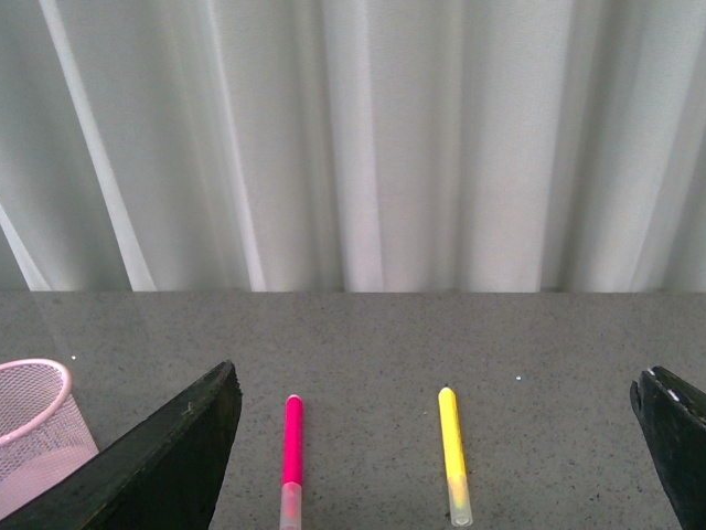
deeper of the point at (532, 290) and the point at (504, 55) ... The point at (532, 290).
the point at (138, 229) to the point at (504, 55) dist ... 49.1 cm.
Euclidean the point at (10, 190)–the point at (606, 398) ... 73.7 cm.
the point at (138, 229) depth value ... 56.7 cm.
